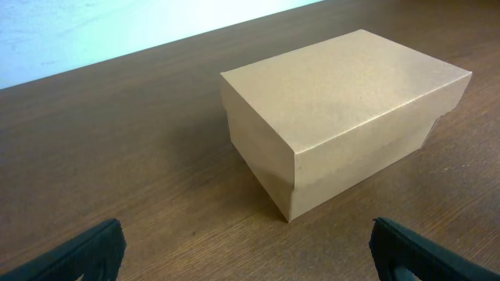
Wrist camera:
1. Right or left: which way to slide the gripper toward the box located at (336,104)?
That's right.
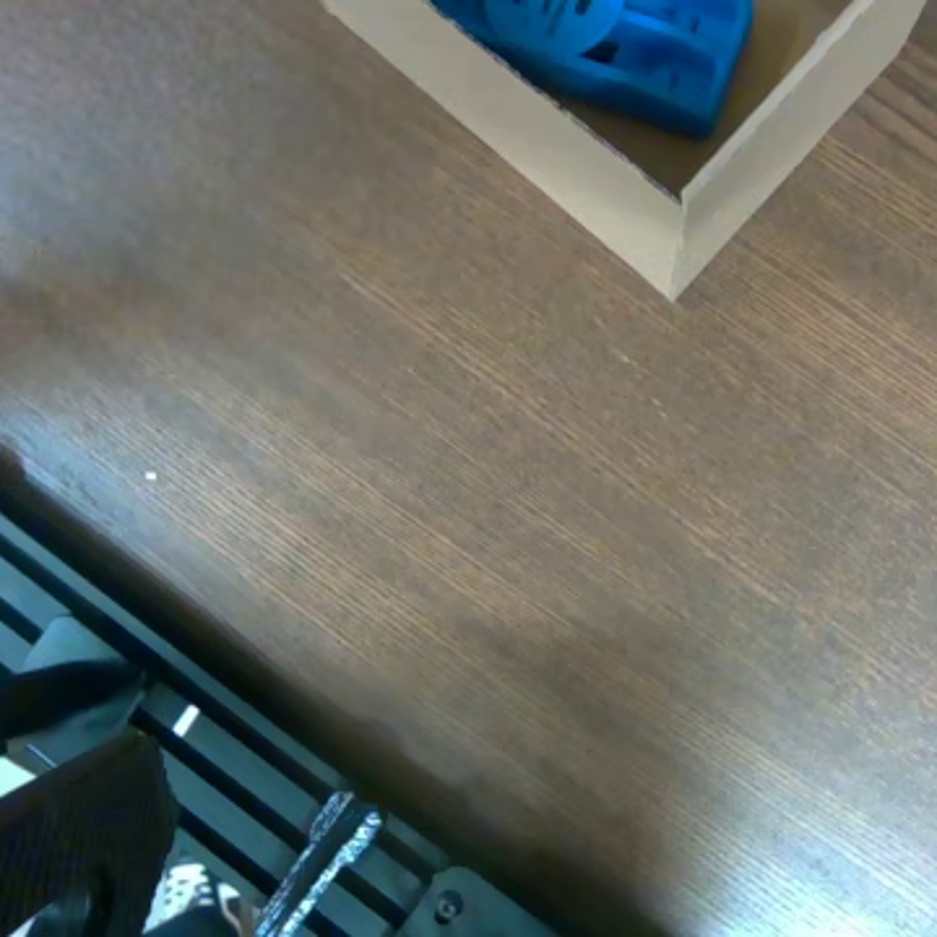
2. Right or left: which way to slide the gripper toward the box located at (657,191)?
That's right.
